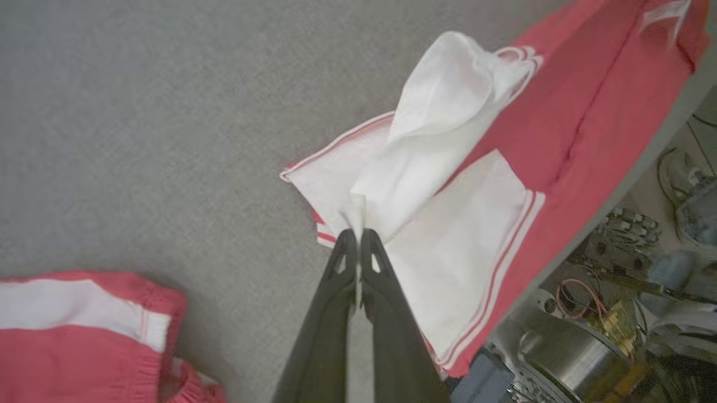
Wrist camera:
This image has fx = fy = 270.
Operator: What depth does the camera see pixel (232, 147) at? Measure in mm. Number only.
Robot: 186
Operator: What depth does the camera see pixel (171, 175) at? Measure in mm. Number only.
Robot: 182
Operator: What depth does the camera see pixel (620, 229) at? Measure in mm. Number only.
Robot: 484
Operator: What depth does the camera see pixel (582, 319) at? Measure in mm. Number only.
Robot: 506
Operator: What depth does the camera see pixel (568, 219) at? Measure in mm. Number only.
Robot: 242
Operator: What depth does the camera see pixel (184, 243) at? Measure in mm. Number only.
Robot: 184
